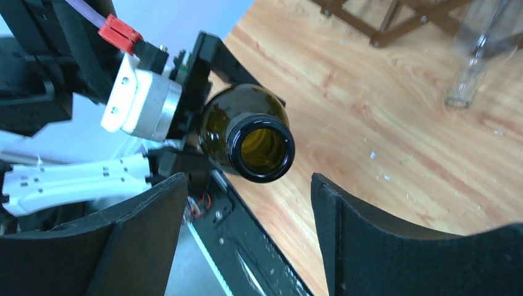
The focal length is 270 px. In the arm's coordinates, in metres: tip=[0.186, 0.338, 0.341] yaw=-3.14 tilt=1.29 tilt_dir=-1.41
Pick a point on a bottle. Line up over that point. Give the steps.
Bottle: pixel (242, 104)
Spot straight below the gripper: (355, 227)
Error right in the picture: about -0.012 m
Error up in the picture: about 0.059 m
Picture right, in the arm's axes = (cos(yaw), sin(yaw)) = (cos(-3.14), sin(-3.14)) = (-1.000, -0.002)
Picture up, in the arm's axes = (-sin(yaw), cos(yaw)) = (0.002, -1.000)
Move = error right * picture right + error up * picture up = -0.012 * (-1.000, -0.002) + 0.059 * (0.002, -1.000) = (0.012, -0.059) m
Goal = tip + move = (0.186, 0.338) + (0.012, -0.059) = (0.198, 0.279) m
Distance to move = sqrt(0.012^2 + (-0.059)^2) = 0.060 m
Lined up to begin with (within 0.02 m)? 0.060 >= 0.02, so no
